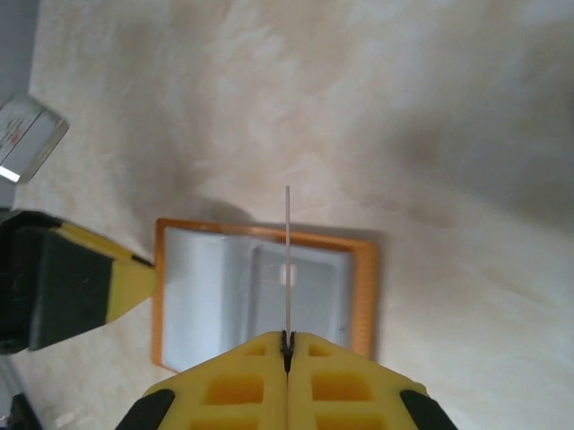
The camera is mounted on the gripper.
point column 51, row 55 further from lens than point column 546, row 243
a) No
b) Yes
-> b) Yes
How much distance separates the camera from point column 13, row 323?
a) 4.7 inches
b) 10.1 inches
c) 3.2 inches
d) 6.9 inches
-> d) 6.9 inches
distance camera point column 71, row 406
a) 64.2 inches
b) 135.8 inches
c) 30.4 inches
d) 14.4 inches
-> d) 14.4 inches
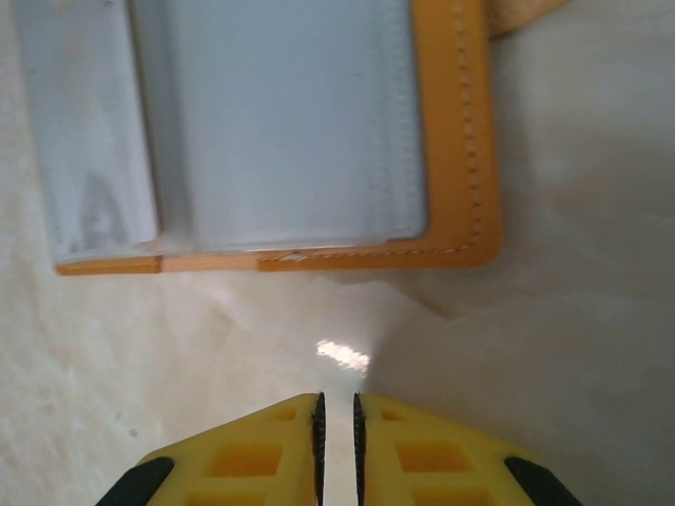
point column 49, row 385 further from lens than point column 285, row 140
a) Yes
b) No
-> a) Yes
How much distance separates the camera from point column 120, row 333?
a) 6.0 inches
b) 11.1 inches
-> a) 6.0 inches
distance camera point column 401, row 473
a) 4.5 inches
b) 2.4 inches
c) 16.1 inches
d) 8.5 inches
-> b) 2.4 inches
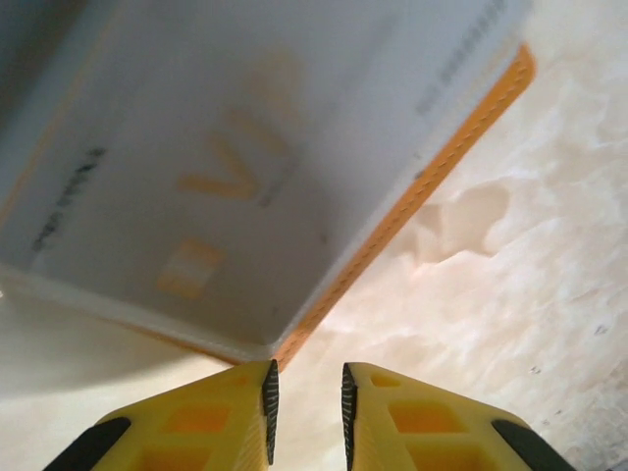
point column 337, row 67 further from lens than point column 572, row 303
a) Yes
b) No
-> b) No
How much distance separates the camera from point column 15, row 336?
a) 1.5 inches
b) 3.0 inches
-> b) 3.0 inches
distance camera point column 122, row 17
a) 0.5 inches
b) 0.2 inches
c) 1.1 inches
d) 2.4 inches
-> d) 2.4 inches
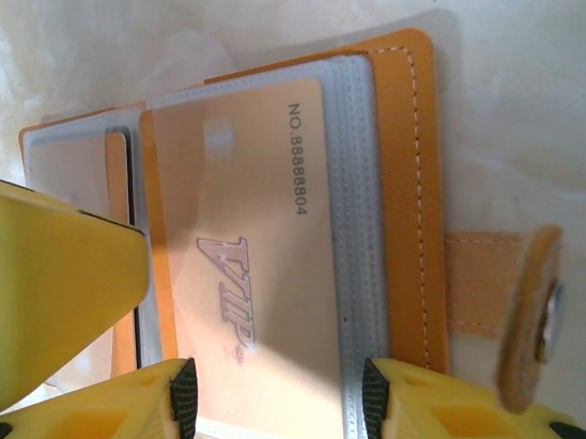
point column 540, row 109 further from lens than point column 97, row 98
a) No
b) Yes
-> a) No
How much distance separates the camera from point column 171, row 60?
a) 5.0 inches
b) 1.6 inches
c) 2.8 inches
-> a) 5.0 inches
distance camera point column 570, row 123
a) 1.2 inches
b) 3.0 inches
c) 1.9 inches
d) 0.7 inches
-> b) 3.0 inches
